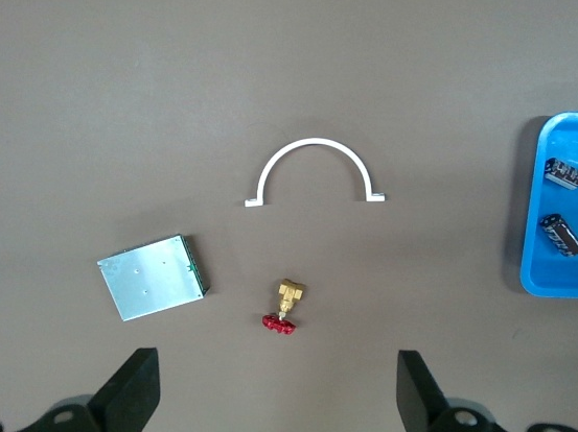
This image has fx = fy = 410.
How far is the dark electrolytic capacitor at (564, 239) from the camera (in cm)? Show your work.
Physical span ~ 6.6 cm
Endpoints: (547, 216), (575, 253)
Span in pixels = sqrt((575 - 547)**2 + (253 - 216)**2) = 46 px
Depth = focal length * physical span / span in pixels = 410 * 6.6 / 46 = 58.8 cm
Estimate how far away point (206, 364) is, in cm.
65.3
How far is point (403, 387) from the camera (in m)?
0.142
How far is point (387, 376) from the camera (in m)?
0.651
